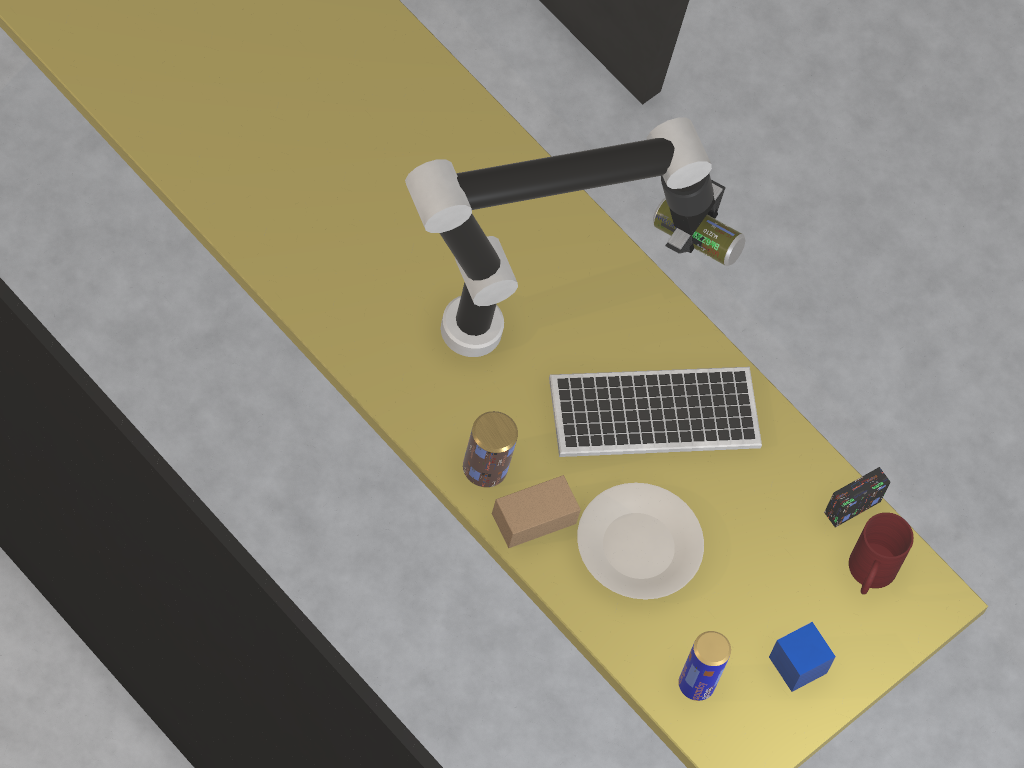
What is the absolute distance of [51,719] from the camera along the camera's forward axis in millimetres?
5880

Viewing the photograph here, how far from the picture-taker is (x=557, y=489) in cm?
539.6

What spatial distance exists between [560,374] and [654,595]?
0.375 m

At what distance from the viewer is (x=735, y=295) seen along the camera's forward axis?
6.393 meters

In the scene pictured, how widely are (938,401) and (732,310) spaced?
380mm

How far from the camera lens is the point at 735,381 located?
5.555 metres

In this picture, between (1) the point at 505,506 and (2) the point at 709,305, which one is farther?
(2) the point at 709,305

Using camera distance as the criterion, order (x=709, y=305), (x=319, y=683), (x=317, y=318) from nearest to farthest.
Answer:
(x=319, y=683)
(x=317, y=318)
(x=709, y=305)

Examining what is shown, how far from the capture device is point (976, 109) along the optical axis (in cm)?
663.1

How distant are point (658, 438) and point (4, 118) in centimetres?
148.2

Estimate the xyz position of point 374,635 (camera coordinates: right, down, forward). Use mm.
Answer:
(-220, 403, 6017)

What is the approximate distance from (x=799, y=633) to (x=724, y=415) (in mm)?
377

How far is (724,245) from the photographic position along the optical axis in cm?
550.2

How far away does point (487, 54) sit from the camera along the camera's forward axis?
6551 millimetres

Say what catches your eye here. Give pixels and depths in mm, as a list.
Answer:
- box [857,497]: 5430 mm
- can [706,236]: 5513 mm

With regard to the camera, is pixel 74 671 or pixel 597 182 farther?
pixel 74 671

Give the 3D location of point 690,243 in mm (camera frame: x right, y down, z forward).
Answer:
(262, -206, 5509)

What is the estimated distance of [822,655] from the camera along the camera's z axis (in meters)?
5.316
